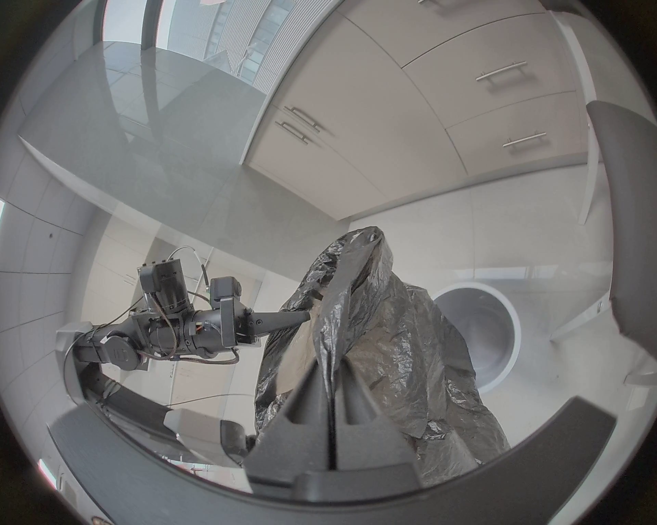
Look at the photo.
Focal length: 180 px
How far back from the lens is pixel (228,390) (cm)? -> I'd estimate 176.2 cm.
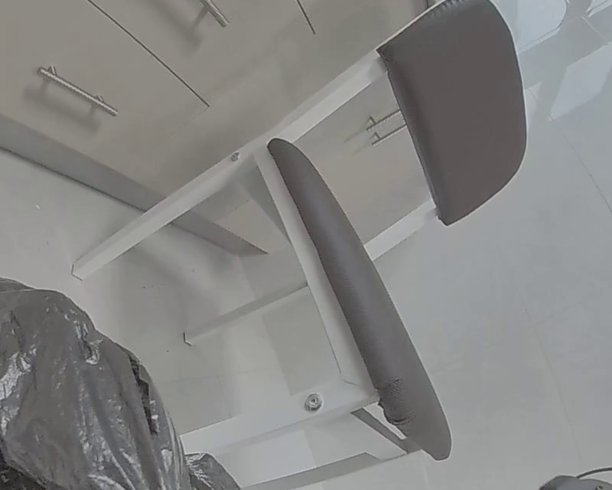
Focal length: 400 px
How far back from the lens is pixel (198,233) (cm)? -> I'd estimate 117.6 cm.
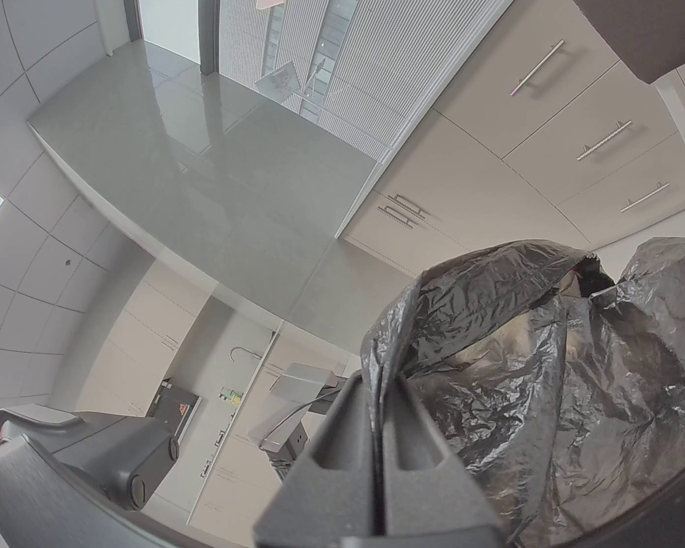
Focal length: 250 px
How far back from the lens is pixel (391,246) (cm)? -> I'd estimate 108.1 cm.
